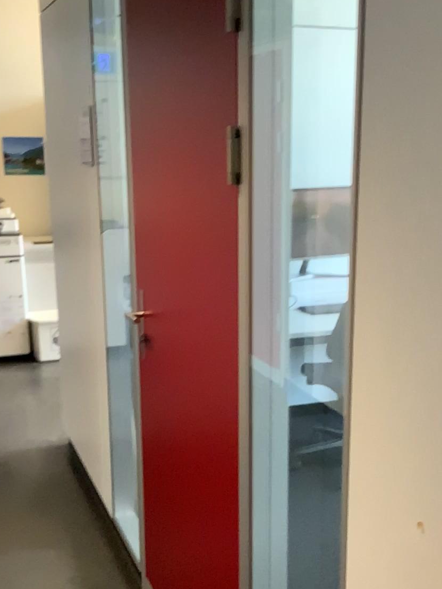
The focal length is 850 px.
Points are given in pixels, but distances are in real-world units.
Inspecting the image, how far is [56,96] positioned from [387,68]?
232cm

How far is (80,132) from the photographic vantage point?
3.31 metres

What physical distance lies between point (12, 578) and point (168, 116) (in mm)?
1799

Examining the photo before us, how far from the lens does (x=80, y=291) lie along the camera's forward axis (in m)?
3.53

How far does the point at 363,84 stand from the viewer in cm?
135

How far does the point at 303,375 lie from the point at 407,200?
0.85m

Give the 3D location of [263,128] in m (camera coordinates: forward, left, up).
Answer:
(1.76, -0.09, 0.34)

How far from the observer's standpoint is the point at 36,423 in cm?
472

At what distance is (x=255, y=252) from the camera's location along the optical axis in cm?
182

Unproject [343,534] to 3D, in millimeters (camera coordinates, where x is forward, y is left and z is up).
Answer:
(1448, -212, -417)

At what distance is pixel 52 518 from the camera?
11.7ft

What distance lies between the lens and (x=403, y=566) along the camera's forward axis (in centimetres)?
128

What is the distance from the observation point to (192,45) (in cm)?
214

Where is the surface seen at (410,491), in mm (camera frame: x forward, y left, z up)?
(1234, -281, -290)

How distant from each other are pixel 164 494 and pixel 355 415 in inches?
56.0

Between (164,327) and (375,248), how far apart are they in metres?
1.28

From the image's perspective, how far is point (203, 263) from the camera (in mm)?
2125
